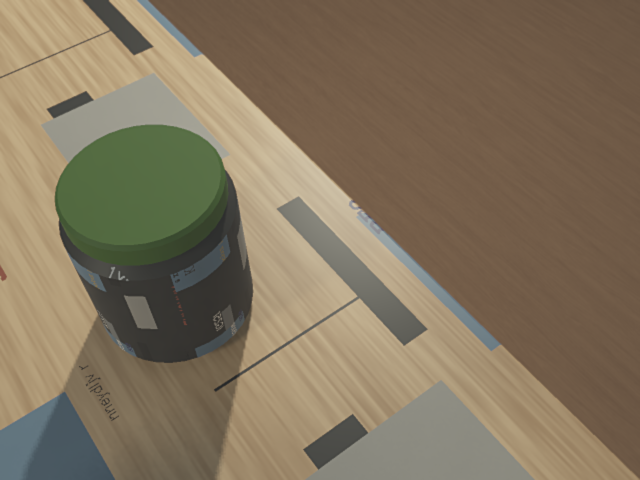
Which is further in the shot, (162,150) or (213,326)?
(213,326)

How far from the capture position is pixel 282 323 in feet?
1.402

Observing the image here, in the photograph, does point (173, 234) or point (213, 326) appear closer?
point (173, 234)

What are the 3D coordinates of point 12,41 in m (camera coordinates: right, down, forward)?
(-0.250, -0.161, 0.598)

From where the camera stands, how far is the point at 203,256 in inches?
13.81

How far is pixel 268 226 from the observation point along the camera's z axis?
0.472m

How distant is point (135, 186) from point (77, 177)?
0.030 m

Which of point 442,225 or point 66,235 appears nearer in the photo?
point 66,235

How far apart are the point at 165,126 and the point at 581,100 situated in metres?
1.673

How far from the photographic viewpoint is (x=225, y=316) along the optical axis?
1.305 ft

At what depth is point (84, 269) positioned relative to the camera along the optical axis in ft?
1.152

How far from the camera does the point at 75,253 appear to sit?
0.352 meters

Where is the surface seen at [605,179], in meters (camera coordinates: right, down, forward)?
(0.654, -0.139, 1.688)

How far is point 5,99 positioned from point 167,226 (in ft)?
0.957

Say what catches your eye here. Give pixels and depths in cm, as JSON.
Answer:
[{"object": "jar", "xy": [157, 241], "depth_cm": 33.3}]

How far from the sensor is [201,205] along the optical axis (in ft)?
1.130

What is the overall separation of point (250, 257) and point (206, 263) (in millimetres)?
103

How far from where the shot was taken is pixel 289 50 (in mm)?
2008
